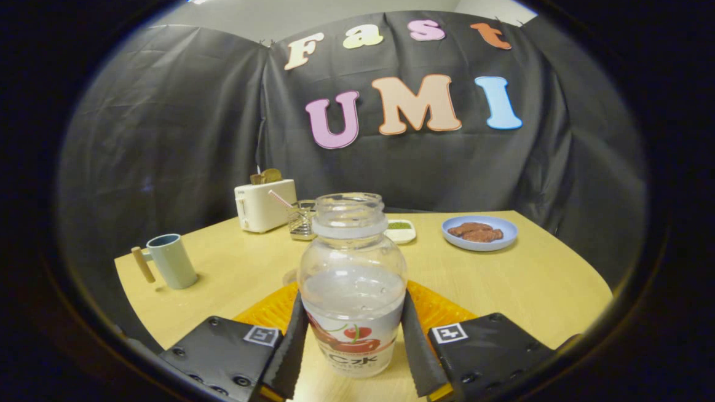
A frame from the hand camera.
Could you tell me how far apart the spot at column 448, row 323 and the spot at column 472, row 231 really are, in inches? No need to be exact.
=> 17 in
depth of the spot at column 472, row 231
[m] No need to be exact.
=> 0.44 m
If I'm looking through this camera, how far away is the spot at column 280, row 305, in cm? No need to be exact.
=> 10 cm
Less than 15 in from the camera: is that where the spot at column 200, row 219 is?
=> no
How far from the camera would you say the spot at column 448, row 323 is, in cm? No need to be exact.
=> 8 cm
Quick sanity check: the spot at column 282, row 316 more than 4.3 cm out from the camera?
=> yes
